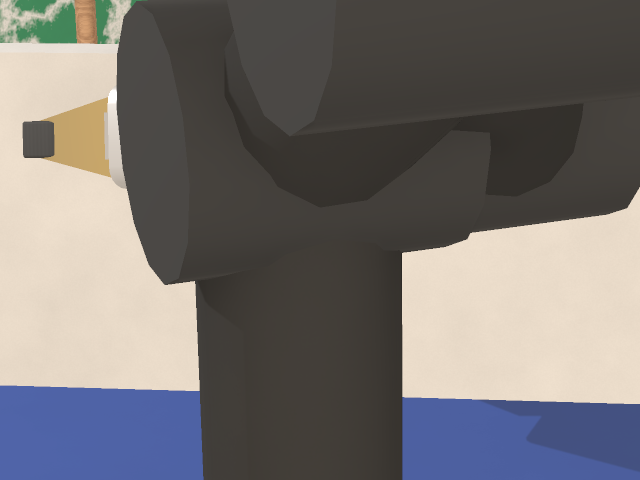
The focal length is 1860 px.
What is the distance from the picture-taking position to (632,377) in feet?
3.019

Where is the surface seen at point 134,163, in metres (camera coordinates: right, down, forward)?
(-0.052, -0.021, 0.518)

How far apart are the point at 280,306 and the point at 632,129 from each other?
219mm

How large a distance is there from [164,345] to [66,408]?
0.144m

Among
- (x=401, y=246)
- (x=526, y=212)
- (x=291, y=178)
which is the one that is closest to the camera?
(x=291, y=178)

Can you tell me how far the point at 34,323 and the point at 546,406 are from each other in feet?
0.940

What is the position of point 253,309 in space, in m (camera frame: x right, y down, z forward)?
(-0.018, 0.019, 0.499)

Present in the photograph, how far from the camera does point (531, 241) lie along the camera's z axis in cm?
90.3

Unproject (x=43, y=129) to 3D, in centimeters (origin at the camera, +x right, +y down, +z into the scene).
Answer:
(-12.8, -5.1, 86.2)

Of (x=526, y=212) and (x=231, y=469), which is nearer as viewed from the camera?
(x=231, y=469)

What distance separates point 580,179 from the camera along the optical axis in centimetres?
67.0

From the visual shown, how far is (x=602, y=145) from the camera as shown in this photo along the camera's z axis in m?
0.666

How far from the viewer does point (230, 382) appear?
0.511 m

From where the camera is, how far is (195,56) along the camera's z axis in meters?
0.468

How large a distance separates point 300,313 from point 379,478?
2.29 inches

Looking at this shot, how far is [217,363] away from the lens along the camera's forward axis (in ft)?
1.683

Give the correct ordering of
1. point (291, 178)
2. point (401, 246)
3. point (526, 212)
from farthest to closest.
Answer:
point (526, 212), point (401, 246), point (291, 178)

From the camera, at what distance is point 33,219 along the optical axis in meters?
0.929

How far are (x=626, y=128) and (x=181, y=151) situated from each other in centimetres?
24.9

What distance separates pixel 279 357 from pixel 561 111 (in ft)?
0.342

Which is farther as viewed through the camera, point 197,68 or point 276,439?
point 276,439

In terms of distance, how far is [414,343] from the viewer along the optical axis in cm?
92.7
